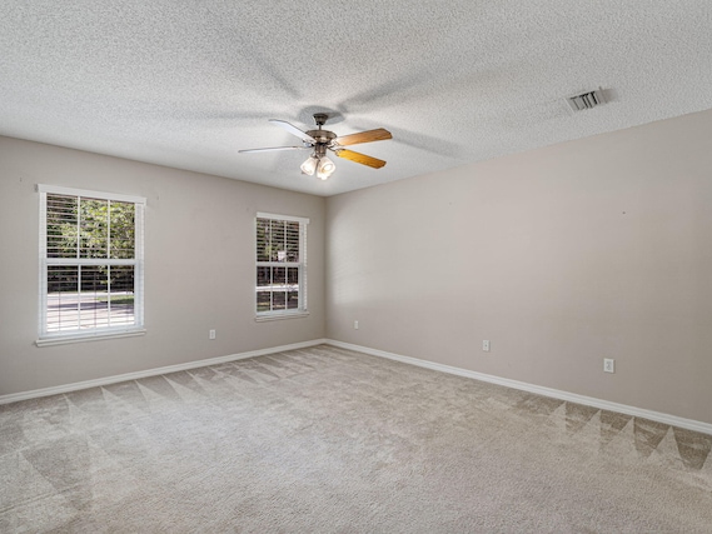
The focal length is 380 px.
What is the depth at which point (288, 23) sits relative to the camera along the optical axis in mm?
1943

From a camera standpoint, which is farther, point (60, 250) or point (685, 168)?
point (60, 250)

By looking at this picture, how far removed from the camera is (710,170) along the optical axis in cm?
297

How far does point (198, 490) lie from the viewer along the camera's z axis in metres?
2.20

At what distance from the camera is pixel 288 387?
4.09 m

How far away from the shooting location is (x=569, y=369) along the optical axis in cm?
370

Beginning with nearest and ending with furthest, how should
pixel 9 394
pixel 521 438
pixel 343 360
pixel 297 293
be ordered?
pixel 521 438 < pixel 9 394 < pixel 343 360 < pixel 297 293

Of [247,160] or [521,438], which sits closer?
[521,438]

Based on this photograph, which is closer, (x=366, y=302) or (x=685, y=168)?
(x=685, y=168)

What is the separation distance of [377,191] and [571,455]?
4056mm

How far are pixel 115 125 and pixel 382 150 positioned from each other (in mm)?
2480

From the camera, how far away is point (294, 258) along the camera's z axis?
6138mm

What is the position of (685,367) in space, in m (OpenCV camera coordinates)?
(2.66, 0.81, 3.06)

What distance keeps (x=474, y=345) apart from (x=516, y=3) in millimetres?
3525

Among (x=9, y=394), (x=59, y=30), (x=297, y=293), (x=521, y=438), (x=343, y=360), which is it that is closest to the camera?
(x=59, y=30)

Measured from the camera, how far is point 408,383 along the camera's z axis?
13.9 ft

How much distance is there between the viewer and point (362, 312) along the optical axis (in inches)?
231

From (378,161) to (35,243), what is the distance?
3.47 m

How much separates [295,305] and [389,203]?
2248 mm

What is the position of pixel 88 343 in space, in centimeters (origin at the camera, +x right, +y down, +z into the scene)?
(-287, 82, 409)

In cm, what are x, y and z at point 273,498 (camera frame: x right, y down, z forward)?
(-46, 130, 213)

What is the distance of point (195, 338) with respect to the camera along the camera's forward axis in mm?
4920

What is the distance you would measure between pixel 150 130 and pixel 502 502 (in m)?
3.92
